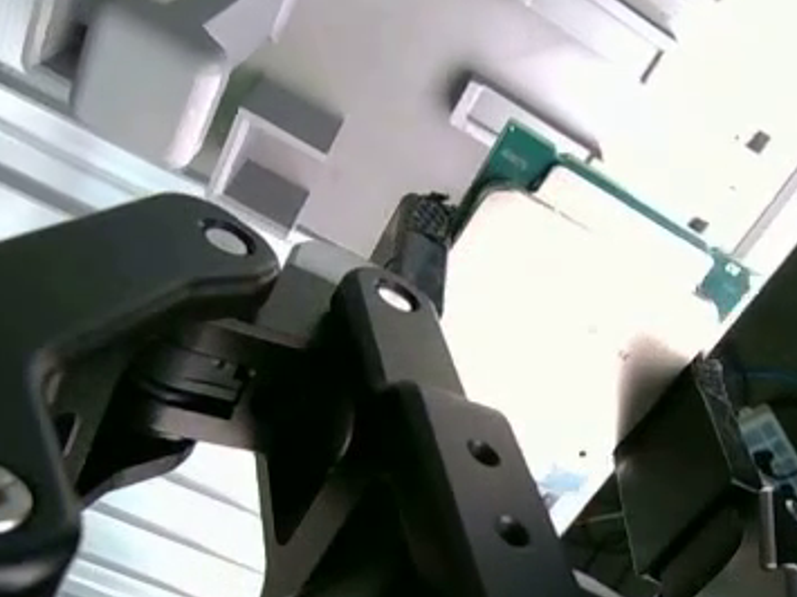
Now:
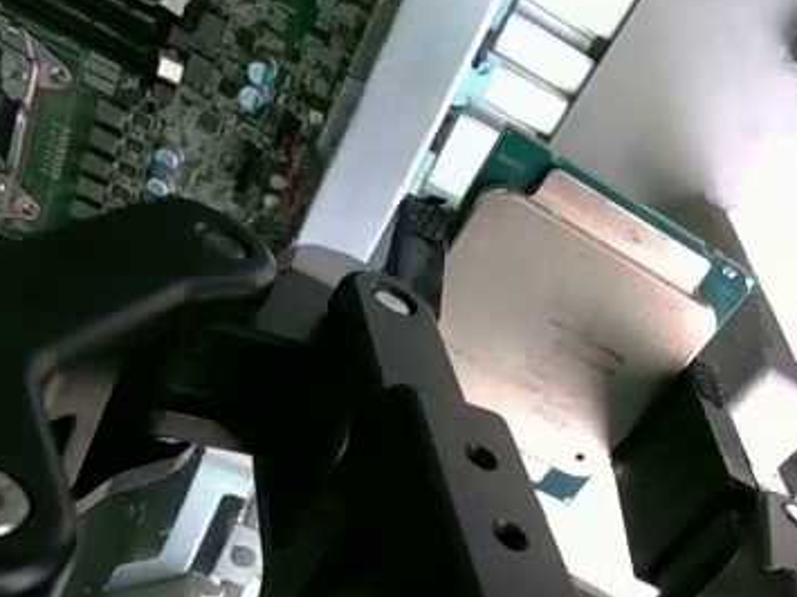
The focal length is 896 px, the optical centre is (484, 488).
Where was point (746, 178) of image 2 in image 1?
out of view
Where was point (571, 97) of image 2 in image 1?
out of view
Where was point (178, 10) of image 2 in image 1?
out of view
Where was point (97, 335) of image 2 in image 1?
on the gripper
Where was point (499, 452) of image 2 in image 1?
on the gripper
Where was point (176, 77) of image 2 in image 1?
out of view
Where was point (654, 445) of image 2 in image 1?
on the gripper
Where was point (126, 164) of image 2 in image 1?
out of view
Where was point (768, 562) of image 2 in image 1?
on the gripper
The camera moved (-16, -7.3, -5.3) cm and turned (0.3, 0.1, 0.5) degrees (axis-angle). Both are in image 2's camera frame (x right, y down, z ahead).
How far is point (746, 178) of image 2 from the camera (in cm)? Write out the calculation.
Match in image 1: out of view, so can't triangulate
Depth by eye ≈ 34.9 cm
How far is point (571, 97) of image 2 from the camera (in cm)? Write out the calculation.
Match in image 1: out of view, so can't triangulate
Depth by eye ≈ 33.6 cm
